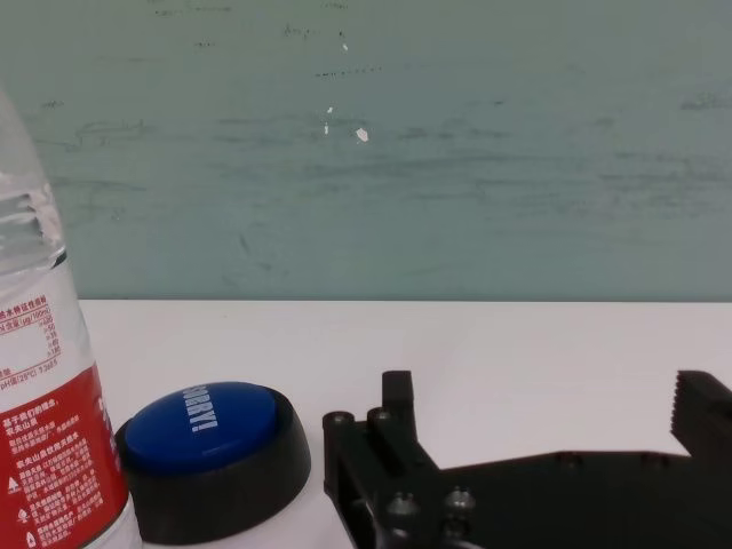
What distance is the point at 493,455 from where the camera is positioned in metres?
0.316

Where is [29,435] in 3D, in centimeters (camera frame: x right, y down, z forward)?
(-10.2, 4.4, 20.5)

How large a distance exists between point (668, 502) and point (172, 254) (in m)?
0.498

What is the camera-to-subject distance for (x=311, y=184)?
50.4 centimetres

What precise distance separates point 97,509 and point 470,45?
345mm

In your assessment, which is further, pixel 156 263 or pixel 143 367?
pixel 156 263

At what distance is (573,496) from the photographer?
0.363 feet

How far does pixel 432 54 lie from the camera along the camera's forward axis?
45.0cm

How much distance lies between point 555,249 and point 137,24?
1.094ft

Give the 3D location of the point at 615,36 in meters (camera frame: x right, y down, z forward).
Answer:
(0.143, -0.149, 0.418)

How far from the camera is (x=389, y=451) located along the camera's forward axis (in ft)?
0.434

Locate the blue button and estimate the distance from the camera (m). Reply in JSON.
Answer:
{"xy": [208, 429], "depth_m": 0.285}

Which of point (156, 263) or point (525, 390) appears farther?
point (156, 263)

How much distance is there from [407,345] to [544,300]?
11.6 centimetres

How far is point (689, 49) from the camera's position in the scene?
0.411 metres

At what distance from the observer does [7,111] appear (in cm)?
20.8

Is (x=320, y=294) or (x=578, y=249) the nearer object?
(x=578, y=249)

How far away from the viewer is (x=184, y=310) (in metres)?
0.544
